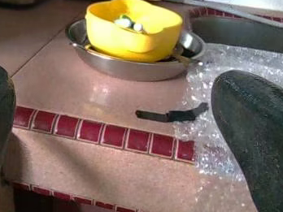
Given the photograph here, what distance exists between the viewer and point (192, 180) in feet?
0.866

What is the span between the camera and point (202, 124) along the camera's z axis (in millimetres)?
266

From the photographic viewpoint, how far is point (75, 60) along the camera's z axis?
0.362 metres

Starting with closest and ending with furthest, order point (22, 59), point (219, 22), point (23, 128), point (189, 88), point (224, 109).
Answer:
point (224, 109)
point (23, 128)
point (189, 88)
point (22, 59)
point (219, 22)

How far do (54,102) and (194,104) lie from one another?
12.2 centimetres

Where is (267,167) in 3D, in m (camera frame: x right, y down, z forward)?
(0.029, 0.014, 0.083)

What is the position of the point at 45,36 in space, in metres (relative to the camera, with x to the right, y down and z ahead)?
(-0.127, -0.091, 0.414)

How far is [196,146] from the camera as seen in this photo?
0.256 m

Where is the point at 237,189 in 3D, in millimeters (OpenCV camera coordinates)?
(68, 60, 252)

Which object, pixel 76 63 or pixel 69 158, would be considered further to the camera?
pixel 76 63

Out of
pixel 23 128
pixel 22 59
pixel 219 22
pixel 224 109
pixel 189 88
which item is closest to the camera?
pixel 224 109

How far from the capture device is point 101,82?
327 millimetres

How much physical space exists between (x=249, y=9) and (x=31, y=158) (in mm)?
603

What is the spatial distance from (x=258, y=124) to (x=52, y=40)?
0.364 metres

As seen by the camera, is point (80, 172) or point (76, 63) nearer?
point (80, 172)

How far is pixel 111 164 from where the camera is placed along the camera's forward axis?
0.270 metres

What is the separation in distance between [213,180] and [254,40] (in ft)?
1.647

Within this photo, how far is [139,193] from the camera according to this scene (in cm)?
28.1

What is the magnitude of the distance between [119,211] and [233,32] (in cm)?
49.4

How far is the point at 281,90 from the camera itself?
0.094 metres

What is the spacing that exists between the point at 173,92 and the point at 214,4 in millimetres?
424

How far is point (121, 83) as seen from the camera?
33.0cm

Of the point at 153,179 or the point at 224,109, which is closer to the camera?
the point at 224,109
